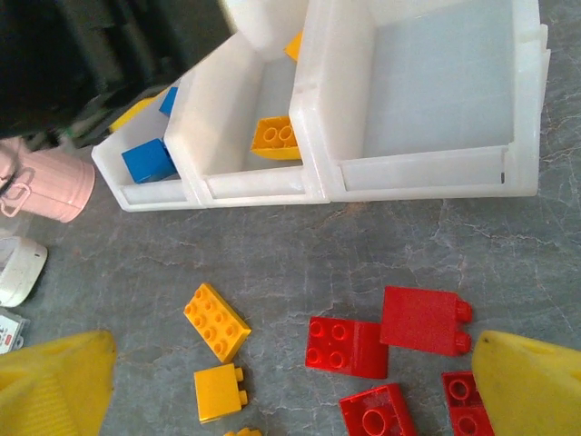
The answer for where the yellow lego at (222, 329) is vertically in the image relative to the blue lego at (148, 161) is down.
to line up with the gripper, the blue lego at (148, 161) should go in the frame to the right.
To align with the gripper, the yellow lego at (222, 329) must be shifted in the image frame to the right.
